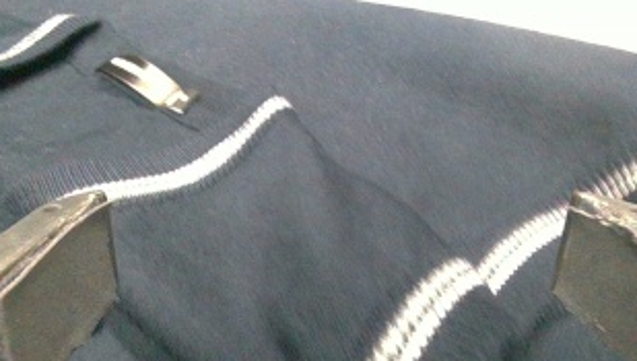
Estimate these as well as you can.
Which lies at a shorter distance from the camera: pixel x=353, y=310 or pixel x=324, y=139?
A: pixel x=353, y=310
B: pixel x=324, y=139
A: pixel x=353, y=310
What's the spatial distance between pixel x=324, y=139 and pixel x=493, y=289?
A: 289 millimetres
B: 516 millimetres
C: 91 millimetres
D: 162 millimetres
C: 91 millimetres
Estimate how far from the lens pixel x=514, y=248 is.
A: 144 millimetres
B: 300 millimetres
A: 144 millimetres
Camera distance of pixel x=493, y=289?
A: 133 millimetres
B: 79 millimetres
A: 133 millimetres
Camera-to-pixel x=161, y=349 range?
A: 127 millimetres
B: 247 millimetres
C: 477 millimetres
A: 127 millimetres
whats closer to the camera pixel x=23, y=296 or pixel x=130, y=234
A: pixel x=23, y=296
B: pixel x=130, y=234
A: pixel x=23, y=296
